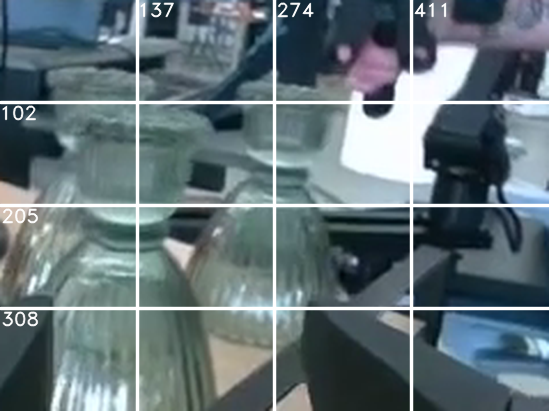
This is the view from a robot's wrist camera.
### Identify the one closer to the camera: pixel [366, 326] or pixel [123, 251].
Pixel [366, 326].

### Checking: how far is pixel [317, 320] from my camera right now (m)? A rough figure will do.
0.10 m.

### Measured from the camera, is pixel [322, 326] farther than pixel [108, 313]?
No.

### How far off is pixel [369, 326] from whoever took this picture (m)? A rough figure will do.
0.10 m.

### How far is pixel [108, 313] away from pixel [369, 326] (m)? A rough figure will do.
0.13 m.

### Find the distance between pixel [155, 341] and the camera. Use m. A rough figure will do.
0.22 m.

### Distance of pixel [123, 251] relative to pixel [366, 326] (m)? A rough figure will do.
0.13 m.

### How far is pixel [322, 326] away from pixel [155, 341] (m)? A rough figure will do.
0.12 m.

